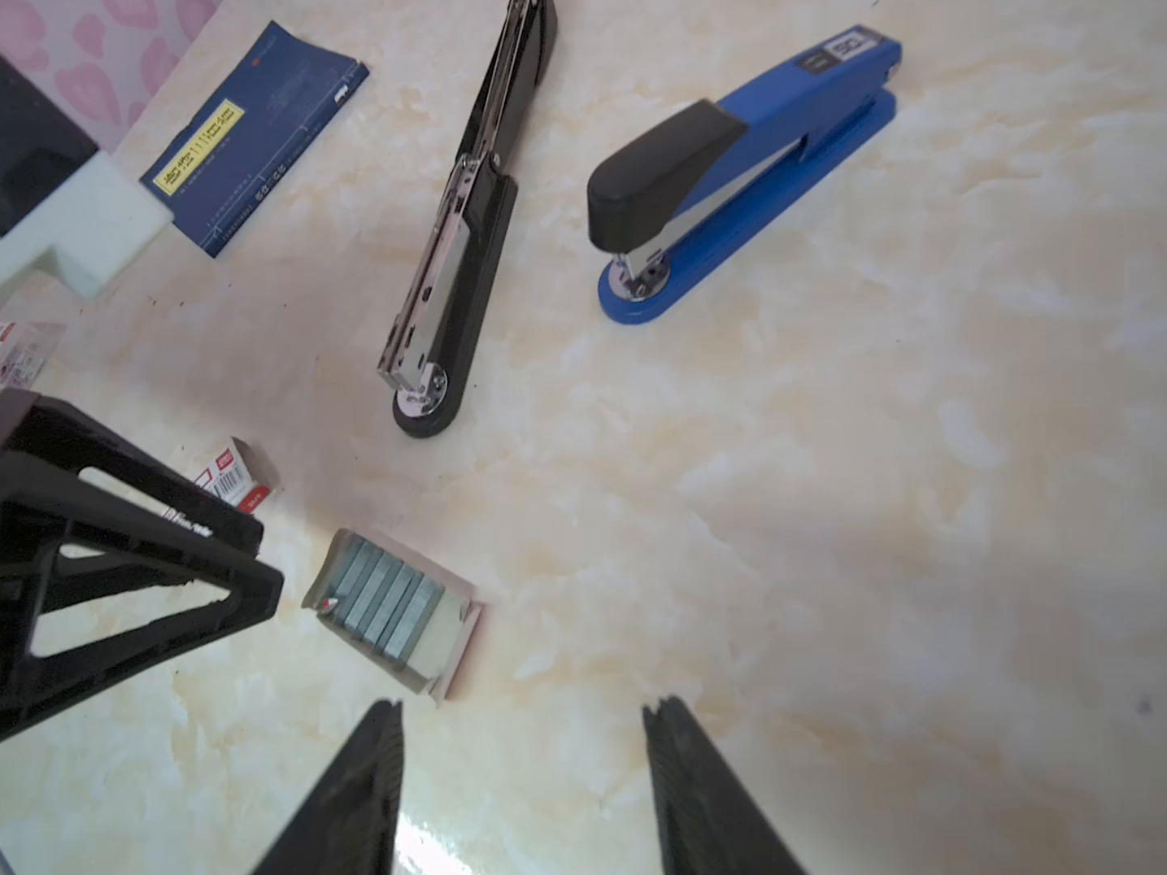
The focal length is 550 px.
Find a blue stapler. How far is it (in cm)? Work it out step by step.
Position in the image: (712, 174)
Edges: (612, 254), (877, 33)
Span in pixels = √((877 - 612)² + (254 - 33)²) = 345 px
Real span ≈ 14.2 cm
Depth = focal length × real span / span in pixels = 550 × 14.2 / 345 = 22.6 cm
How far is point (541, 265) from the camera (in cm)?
29.2
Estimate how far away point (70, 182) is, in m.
0.130
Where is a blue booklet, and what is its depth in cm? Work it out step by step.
Position in the image: (289, 85)
Edges: (175, 223), (320, 48)
Span in pixels = √((320 - 175)² + (223 - 48)²) = 227 px
Real span ≈ 18.2 cm
Depth = focal length × real span / span in pixels = 550 × 18.2 / 227 = 44.1 cm
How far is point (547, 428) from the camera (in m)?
0.252
